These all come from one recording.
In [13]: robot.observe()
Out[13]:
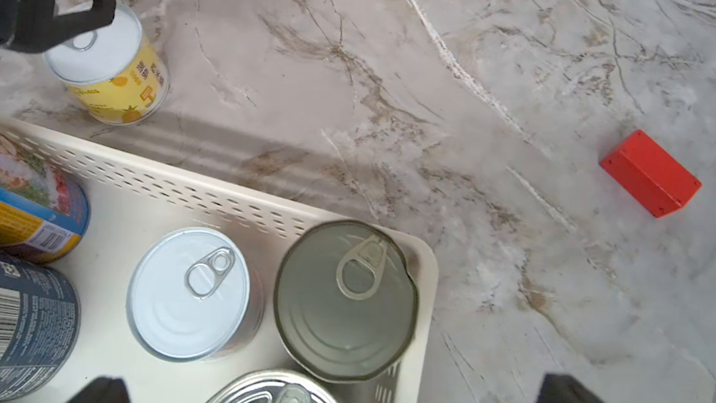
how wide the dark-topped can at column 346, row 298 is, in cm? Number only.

7.1

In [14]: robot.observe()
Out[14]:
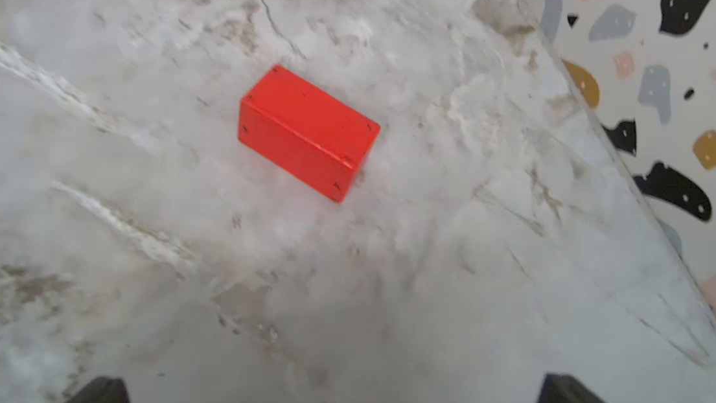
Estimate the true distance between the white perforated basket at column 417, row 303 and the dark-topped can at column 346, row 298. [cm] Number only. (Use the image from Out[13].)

3.6

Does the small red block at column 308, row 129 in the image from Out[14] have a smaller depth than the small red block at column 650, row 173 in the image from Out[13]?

Yes

